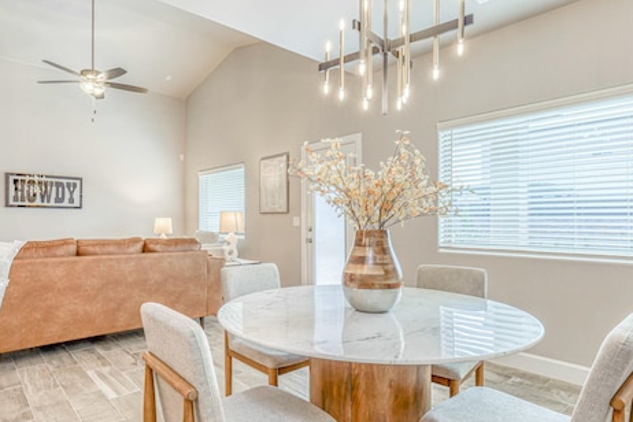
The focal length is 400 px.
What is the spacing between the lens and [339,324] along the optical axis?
1490mm

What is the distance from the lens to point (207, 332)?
12.8 feet

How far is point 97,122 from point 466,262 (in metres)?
5.83

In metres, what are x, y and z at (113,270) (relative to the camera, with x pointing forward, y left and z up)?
(3.30, 1.77, -0.52)

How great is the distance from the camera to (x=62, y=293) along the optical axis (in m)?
3.04

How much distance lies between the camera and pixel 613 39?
2774 mm

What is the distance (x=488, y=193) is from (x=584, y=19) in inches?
51.6

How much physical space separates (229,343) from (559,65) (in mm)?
2943

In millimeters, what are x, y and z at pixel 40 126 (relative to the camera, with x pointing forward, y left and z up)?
(5661, 4057, 1224)

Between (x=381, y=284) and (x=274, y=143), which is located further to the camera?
(x=274, y=143)

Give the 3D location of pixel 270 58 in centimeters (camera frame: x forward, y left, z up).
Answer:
(545, 64, 204)

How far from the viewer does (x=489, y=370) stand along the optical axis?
310cm

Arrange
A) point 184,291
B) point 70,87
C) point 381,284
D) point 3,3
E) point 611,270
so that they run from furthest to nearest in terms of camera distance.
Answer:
point 70,87 > point 3,3 > point 184,291 > point 611,270 > point 381,284

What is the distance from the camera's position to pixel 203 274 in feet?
12.8

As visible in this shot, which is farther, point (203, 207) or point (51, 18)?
point (203, 207)

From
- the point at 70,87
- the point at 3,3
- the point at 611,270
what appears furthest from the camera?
the point at 70,87

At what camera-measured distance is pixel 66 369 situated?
2.84 metres

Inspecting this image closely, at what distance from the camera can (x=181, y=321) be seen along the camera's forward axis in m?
1.02

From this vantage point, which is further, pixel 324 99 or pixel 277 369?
pixel 324 99

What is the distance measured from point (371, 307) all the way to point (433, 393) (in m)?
1.35

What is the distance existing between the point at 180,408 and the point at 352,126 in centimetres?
372

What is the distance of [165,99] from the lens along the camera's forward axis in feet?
23.2

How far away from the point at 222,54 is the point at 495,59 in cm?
432
